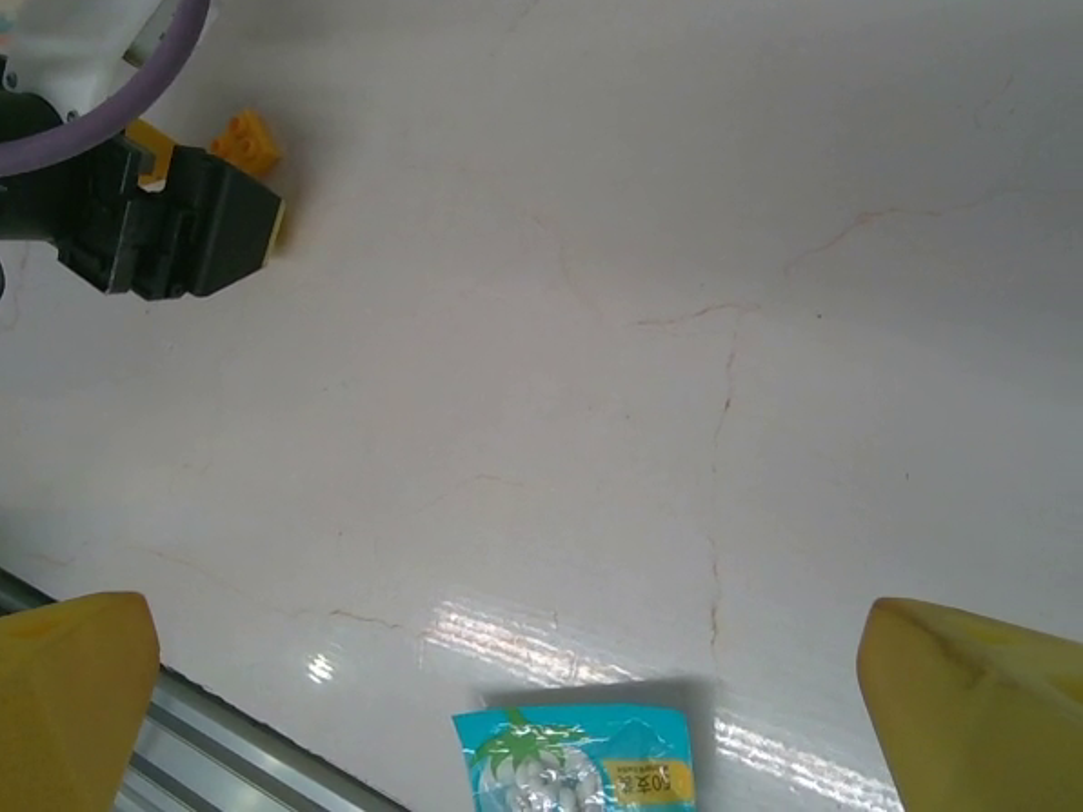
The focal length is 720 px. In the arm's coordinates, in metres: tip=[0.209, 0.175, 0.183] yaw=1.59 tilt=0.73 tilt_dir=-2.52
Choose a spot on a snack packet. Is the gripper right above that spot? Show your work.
Snack packet: at (535, 758)
Going straight down, the gripper lands at: (734, 525)
Error right in the picture ≈ -0.071 m
Error up in the picture ≈ -0.086 m
Picture right, in the arm's axes = (cos(yaw), sin(yaw)) = (cos(1.59), sin(1.59)) = (-0.019, 1.000)
Picture up, in the arm's axes = (-sin(yaw), cos(yaw)) = (-1.000, -0.019)
Move = error right × picture right + error up × picture up = -0.071 × (-0.019, 1.000) + (-0.086) × (-1.000, -0.019) = (0.087, -0.069) m
Target = tip + move = (0.209, 0.175) + (0.087, -0.069) = (0.296, 0.106) m
Length of the move = √(0.087² + (-0.069)²) = 0.111 m
Lined up (within 0.02 m)? 0.111 ≥ 0.02, so no
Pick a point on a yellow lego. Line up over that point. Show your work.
Yellow lego: at (249, 148)
Going straight down, the gripper lands at: (734, 525)
Error right in the picture ≈ -0.228 m
Error up in the picture ≈ 0.178 m
Picture right, in the arm's axes = (cos(yaw), sin(yaw)) = (cos(1.59), sin(1.59)) = (-0.019, 1.000)
Picture up, in the arm's axes = (-sin(yaw), cos(yaw)) = (-1.000, -0.019)
Move = error right × picture right + error up × picture up = -0.228 × (-0.019, 1.000) + 0.178 × (-1.000, -0.019) = (-0.174, -0.231) m
Target = tip + move = (0.209, 0.175) + (-0.174, -0.231) = (0.035, -0.056) m
Length of the move = √((-0.174)² + (-0.231)²) = 0.289 m
Already lined up (within 0.02 m)? 0.289 ≥ 0.02, so no
